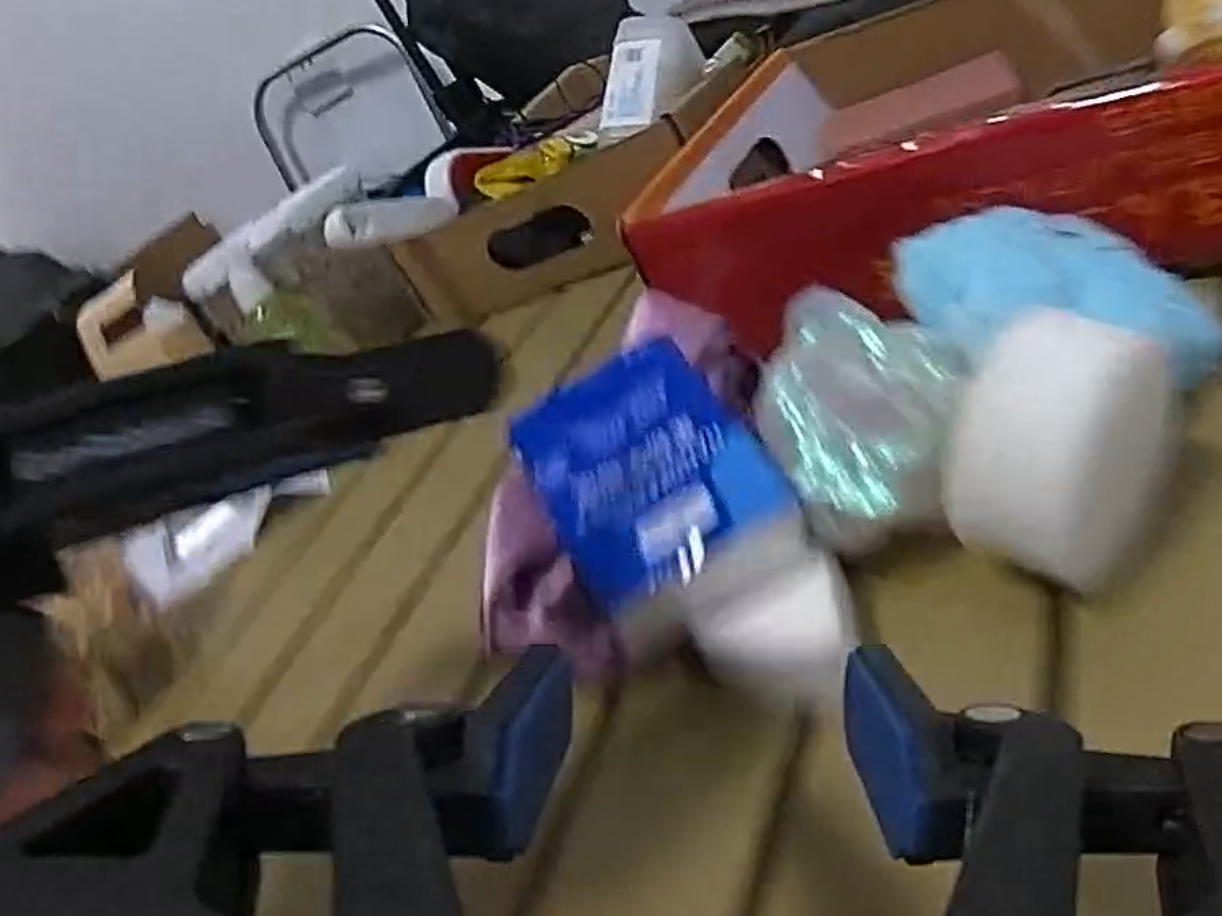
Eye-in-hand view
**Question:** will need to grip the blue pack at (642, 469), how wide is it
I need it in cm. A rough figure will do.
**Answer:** 5 cm.

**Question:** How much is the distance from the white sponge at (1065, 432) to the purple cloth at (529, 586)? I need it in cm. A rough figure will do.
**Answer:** 14 cm.

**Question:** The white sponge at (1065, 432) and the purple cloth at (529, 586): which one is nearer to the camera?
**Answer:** The white sponge.

